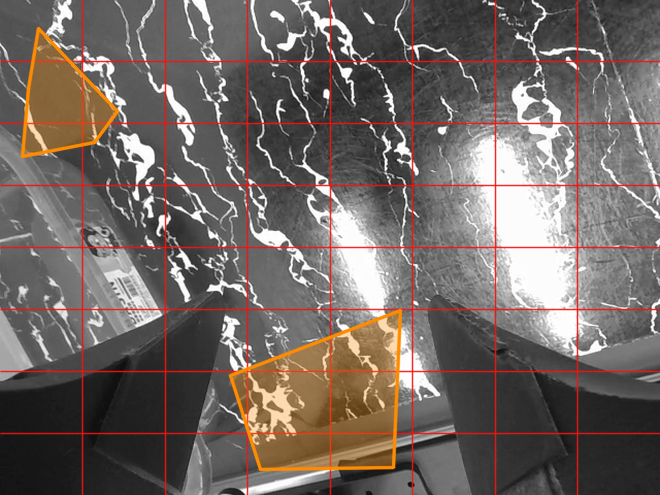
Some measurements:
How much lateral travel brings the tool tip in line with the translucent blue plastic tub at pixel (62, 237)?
left 190mm

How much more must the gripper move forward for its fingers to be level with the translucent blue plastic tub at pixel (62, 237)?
107mm

